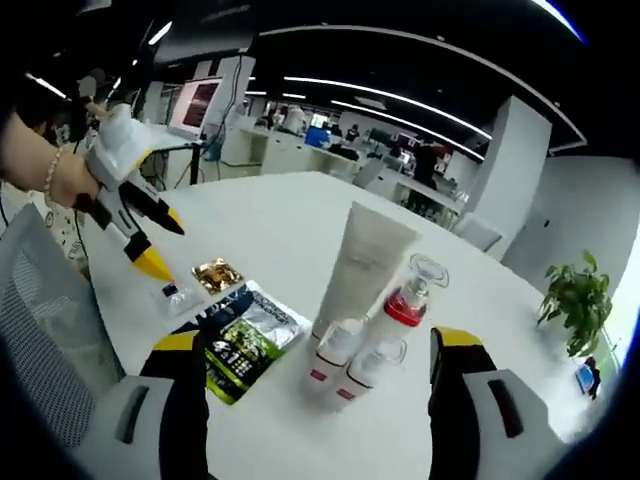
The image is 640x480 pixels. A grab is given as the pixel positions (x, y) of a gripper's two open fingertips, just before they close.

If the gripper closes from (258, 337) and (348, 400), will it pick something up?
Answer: No

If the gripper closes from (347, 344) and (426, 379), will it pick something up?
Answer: No

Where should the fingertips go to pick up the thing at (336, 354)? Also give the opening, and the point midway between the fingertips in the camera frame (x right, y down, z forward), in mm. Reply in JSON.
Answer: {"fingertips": [[313, 329], [395, 380]], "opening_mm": 83, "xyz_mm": [30, 95, 152]}

